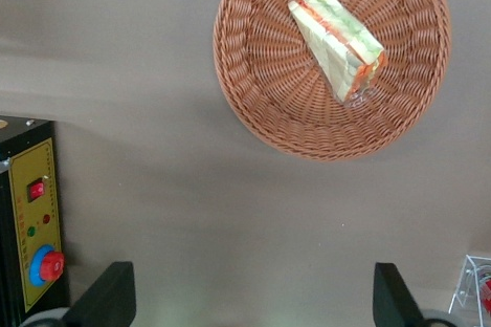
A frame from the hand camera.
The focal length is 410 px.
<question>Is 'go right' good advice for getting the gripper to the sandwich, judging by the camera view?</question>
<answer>yes</answer>
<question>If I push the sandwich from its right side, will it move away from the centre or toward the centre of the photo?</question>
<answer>toward the centre</answer>
